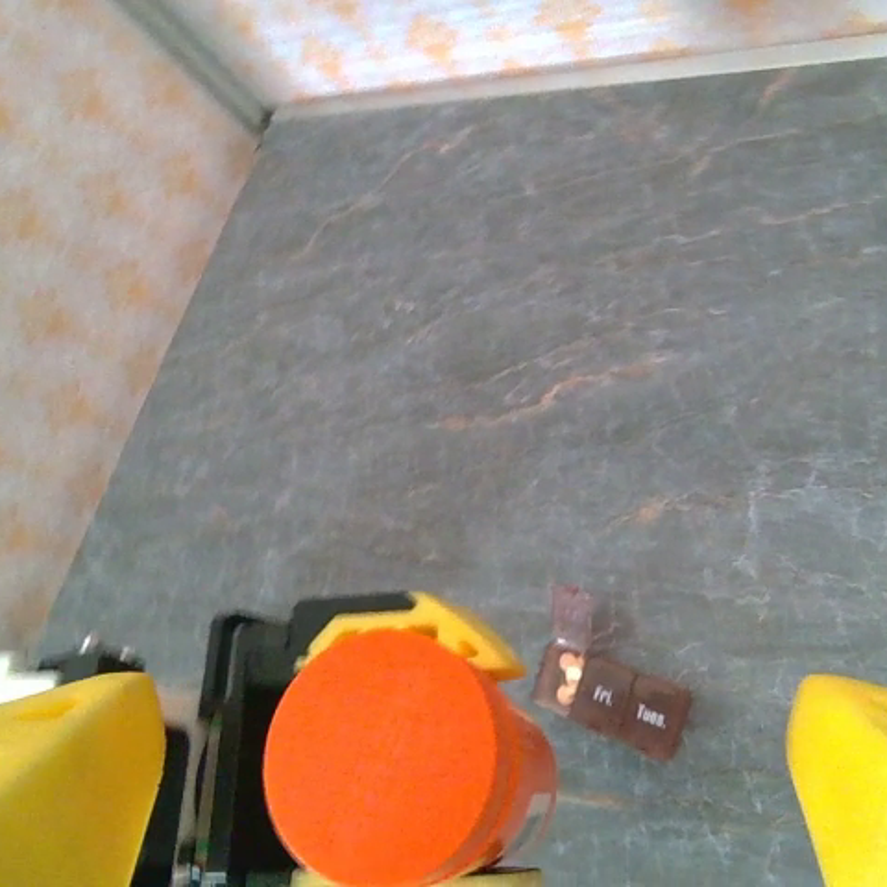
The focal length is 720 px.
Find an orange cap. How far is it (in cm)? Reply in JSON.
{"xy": [387, 780], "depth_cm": 14.4}
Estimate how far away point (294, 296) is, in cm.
68.6
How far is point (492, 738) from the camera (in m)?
0.146
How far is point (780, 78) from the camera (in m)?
0.517
